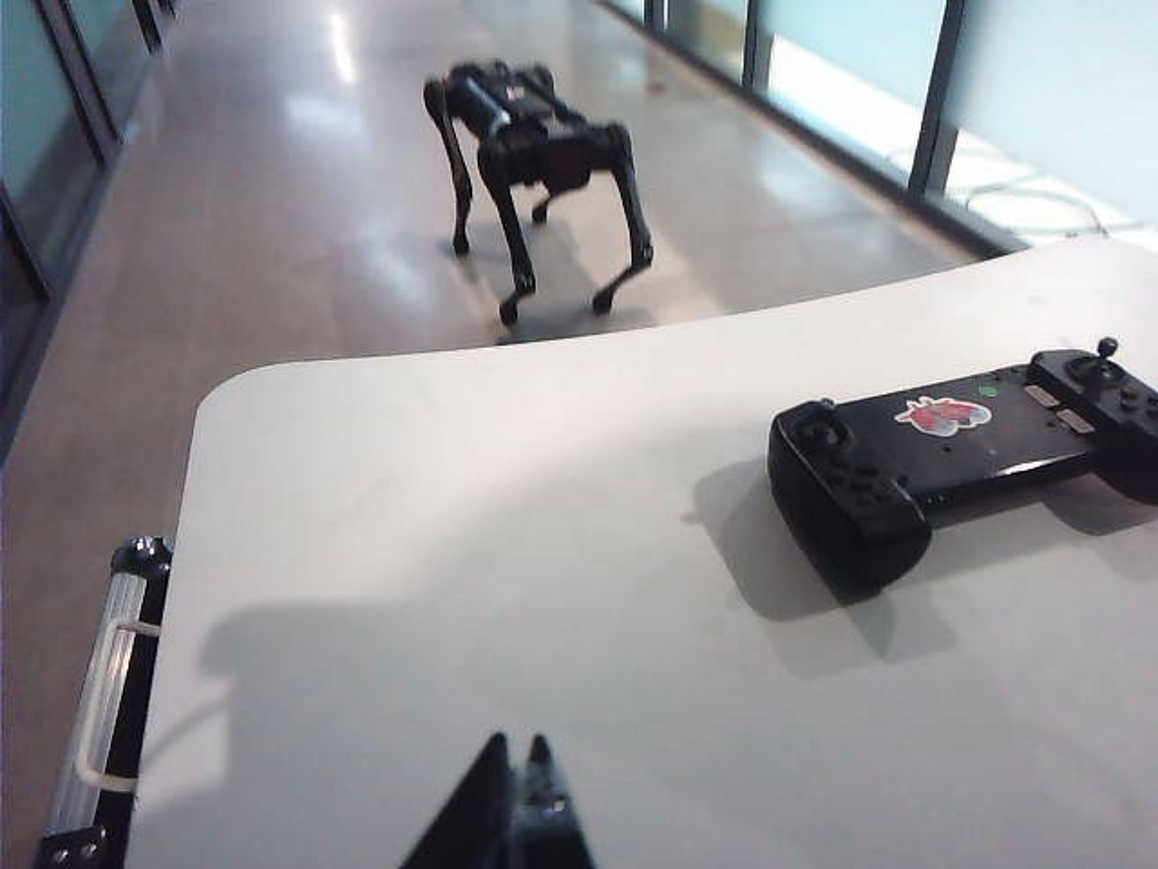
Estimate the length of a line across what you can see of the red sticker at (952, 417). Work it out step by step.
Physical size ≈ 4.8 cm
Edge pixels: (896, 414), (988, 420)
Size in the image = √((988 − 896)² + (420 − 414)²) = 92 px
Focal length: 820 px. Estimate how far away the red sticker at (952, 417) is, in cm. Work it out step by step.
Distance = focal length × physical size ÷ size in the image = 820 × 4.8 ÷ 92 = 42.8 cm
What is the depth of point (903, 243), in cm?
220.1
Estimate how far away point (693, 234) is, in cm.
227.2
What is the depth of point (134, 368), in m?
1.836
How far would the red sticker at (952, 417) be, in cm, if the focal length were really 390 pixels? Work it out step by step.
Distance = focal length × physical size ÷ size in the image = 390 × 4.8 ÷ 92 = 20.3 cm
